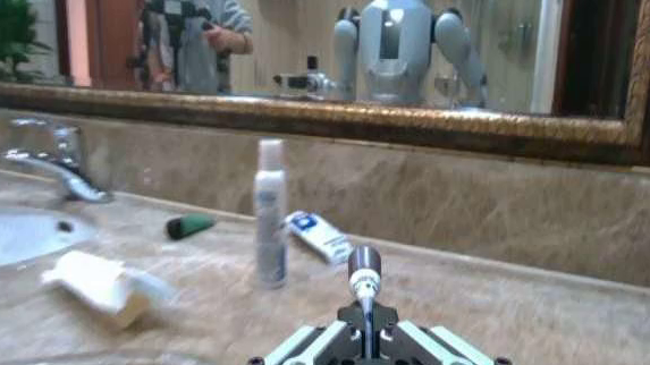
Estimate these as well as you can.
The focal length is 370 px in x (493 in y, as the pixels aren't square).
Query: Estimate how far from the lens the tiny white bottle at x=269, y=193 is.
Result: 450 millimeters.
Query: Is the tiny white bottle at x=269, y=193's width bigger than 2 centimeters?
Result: Yep.
